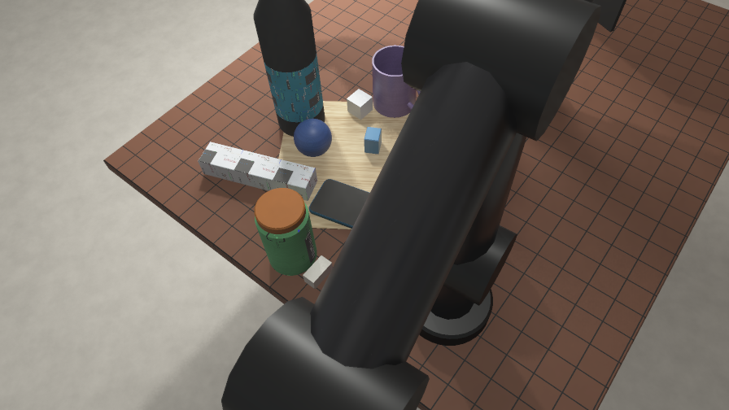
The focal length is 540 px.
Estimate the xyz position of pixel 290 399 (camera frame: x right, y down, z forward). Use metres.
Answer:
(-0.045, 0.118, 0.327)

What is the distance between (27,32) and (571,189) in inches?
86.48

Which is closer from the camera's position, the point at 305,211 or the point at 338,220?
the point at 305,211

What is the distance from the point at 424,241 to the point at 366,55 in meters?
0.83

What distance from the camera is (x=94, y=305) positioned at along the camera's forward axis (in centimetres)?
146.6

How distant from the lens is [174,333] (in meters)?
1.41

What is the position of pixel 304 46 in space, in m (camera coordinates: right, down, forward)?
(-0.093, -0.245, 0.832)

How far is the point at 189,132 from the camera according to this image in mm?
1002

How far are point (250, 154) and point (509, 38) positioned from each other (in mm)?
648

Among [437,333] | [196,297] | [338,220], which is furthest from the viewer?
[196,297]

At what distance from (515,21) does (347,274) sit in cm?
19.3

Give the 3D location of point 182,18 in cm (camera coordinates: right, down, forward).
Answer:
(-73.1, -75.1, 216.1)

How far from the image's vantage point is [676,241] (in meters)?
0.84

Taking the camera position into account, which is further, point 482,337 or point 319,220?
point 319,220

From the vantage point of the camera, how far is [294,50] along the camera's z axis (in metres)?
0.82

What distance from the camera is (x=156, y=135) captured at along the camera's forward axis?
39.39 inches

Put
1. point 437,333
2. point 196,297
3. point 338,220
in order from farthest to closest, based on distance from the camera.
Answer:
point 196,297
point 338,220
point 437,333

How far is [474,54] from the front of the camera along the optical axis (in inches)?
13.73

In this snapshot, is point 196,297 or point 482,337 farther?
point 196,297

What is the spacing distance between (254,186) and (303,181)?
0.320 feet

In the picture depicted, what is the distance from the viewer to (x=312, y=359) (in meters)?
0.34

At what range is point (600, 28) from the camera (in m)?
1.13

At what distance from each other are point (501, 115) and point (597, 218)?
0.60 m
